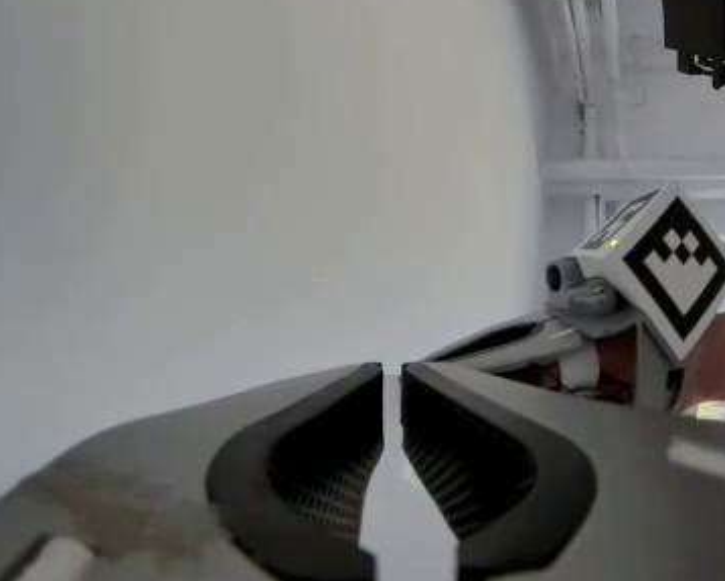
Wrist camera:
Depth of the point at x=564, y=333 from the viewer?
It's roughly 151 millimetres from the lens.
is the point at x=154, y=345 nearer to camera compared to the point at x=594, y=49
Yes
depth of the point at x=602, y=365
It's roughly 138 millimetres from the lens.
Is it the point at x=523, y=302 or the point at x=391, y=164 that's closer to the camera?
The point at x=391, y=164 is nearer the lens.
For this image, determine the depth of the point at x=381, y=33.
Close to 461 millimetres.
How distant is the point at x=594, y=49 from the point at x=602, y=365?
Best guess: 2238 millimetres.
